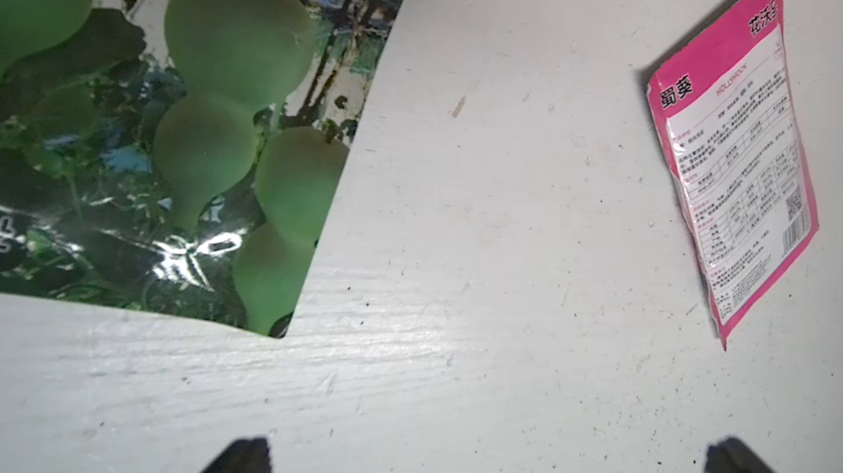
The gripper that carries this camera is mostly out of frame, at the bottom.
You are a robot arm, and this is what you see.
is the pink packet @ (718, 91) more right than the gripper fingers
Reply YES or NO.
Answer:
YES
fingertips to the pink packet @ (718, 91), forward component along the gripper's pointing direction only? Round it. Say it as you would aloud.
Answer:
nineteen centimetres
